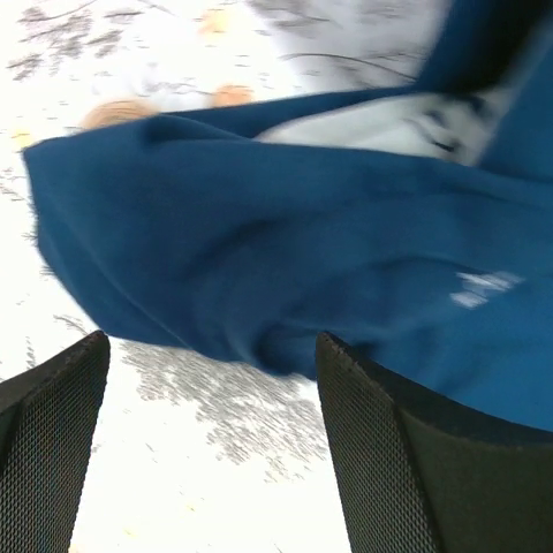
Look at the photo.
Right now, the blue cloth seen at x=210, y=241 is 63 mm from the gripper tips.
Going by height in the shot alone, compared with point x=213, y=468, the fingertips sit higher.
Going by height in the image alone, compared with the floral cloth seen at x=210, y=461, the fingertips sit higher.
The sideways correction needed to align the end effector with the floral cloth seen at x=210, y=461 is 1 mm to the left.
